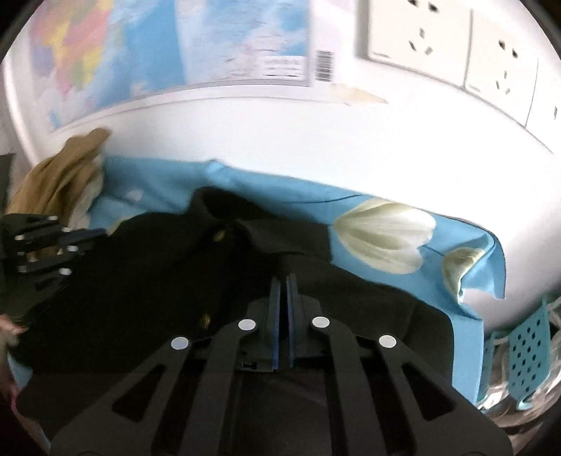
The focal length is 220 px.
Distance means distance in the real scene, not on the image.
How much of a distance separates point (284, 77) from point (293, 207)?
5.30 inches

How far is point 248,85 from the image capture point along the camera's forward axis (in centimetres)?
16.7

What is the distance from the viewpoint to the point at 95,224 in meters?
0.270

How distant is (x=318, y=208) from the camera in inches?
8.89

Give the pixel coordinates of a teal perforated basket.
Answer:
(525, 350)

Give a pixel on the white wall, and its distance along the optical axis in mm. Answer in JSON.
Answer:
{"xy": [316, 140], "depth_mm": 187}

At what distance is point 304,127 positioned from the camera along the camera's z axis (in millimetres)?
181

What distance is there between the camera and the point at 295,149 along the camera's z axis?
20.3 cm

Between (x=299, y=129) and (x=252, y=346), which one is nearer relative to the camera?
(x=252, y=346)

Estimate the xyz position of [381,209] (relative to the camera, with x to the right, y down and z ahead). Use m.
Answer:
(0.103, -0.019, 0.204)

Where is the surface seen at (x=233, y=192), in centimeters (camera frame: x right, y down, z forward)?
(-5.5, -4.3, 25.1)

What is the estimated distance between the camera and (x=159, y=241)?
21.7cm

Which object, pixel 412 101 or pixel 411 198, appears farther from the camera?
pixel 411 198

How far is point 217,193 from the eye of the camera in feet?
0.818

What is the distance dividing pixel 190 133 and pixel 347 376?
277 millimetres

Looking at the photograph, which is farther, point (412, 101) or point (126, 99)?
point (126, 99)

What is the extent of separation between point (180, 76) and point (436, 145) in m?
0.263

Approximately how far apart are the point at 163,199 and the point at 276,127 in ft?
0.695

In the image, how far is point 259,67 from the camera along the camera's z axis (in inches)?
5.91
